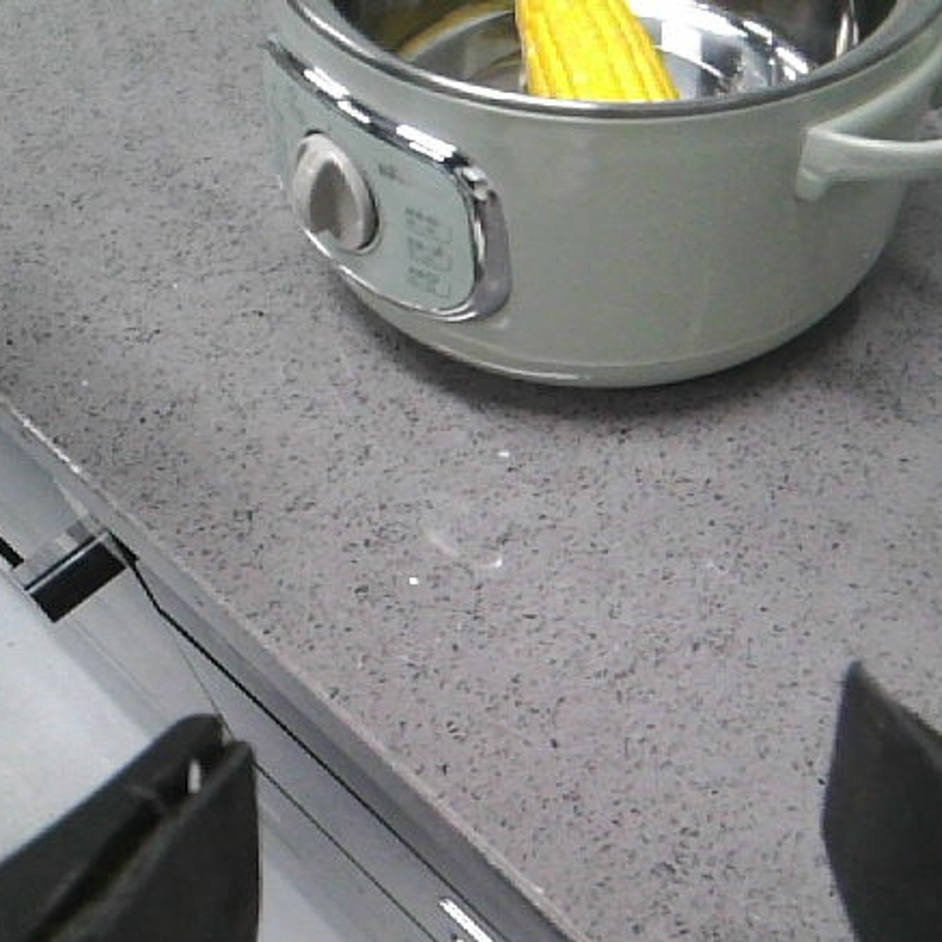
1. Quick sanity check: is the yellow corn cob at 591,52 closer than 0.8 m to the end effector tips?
Yes.
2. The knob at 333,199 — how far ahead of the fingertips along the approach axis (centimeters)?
26.3 cm along the approach axis.
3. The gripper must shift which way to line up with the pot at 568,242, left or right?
The pot at 568,242? right.
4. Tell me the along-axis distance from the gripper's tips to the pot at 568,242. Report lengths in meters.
About 0.237 m along the axis.
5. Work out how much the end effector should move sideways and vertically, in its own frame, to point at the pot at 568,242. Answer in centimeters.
Shift 1.2 cm to the right and 2.8 cm up.
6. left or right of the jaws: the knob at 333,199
Looks like left.
